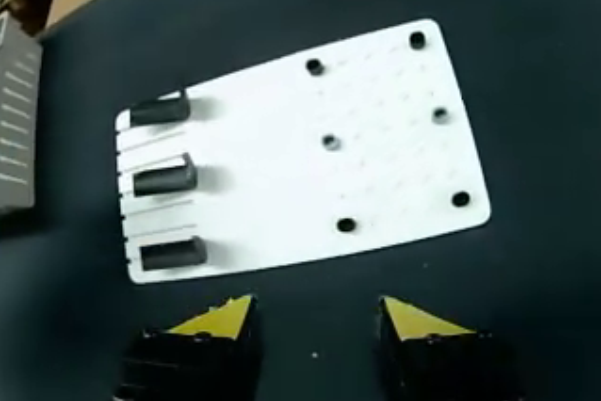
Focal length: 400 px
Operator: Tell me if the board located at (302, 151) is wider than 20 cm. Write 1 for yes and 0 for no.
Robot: 0
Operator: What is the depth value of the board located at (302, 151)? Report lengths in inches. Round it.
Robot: 12 in.
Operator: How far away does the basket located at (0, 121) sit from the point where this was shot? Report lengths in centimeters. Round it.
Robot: 34 cm from the camera.
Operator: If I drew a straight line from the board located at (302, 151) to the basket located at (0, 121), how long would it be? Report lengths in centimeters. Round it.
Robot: Roughly 35 cm in a straight line.
